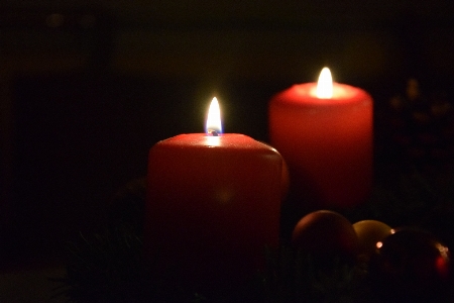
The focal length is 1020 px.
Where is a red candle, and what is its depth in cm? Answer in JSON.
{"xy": [213, 204], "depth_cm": 47.7}
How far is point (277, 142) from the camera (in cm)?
59.7
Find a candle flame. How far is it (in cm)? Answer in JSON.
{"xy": [214, 118], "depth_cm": 52.9}
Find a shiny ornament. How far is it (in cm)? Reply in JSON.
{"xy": [326, 235], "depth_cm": 49.3}
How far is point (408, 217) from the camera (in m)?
0.577
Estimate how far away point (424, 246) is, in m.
0.463
